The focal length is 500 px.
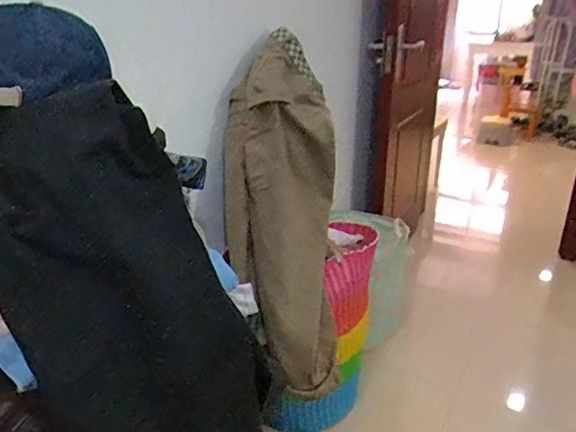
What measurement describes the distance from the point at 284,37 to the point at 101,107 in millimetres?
768

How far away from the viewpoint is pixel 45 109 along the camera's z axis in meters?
0.57

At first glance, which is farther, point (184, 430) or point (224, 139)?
point (224, 139)

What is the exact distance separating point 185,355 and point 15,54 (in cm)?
41.1

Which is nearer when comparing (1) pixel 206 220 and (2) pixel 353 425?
(1) pixel 206 220

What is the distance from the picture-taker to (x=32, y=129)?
0.57 metres

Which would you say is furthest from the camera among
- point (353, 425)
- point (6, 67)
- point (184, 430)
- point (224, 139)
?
point (353, 425)

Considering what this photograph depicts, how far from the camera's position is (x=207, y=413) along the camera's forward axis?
666mm

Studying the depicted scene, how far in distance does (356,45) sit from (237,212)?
856 millimetres

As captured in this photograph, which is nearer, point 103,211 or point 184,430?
point 103,211

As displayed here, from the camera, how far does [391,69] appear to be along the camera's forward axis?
176.2 cm

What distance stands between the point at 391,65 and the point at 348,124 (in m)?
0.26

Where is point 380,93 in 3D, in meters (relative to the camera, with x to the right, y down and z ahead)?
(0.339, -0.446, 1.831)

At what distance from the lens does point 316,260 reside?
47.64 inches

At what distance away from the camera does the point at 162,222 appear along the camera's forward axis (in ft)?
2.01

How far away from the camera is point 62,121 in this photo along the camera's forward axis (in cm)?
57.0

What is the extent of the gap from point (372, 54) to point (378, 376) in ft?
3.75

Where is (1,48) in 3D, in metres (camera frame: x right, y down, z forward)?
(-0.319, -0.186, 0.560)

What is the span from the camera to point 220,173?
126.6 centimetres

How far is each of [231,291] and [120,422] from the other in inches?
18.98

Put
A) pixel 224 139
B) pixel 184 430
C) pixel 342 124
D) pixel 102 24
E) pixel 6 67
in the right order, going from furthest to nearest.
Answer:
1. pixel 342 124
2. pixel 102 24
3. pixel 224 139
4. pixel 184 430
5. pixel 6 67

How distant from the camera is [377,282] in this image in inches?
66.86

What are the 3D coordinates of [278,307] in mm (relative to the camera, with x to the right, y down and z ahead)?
(-20, 203, 1115)
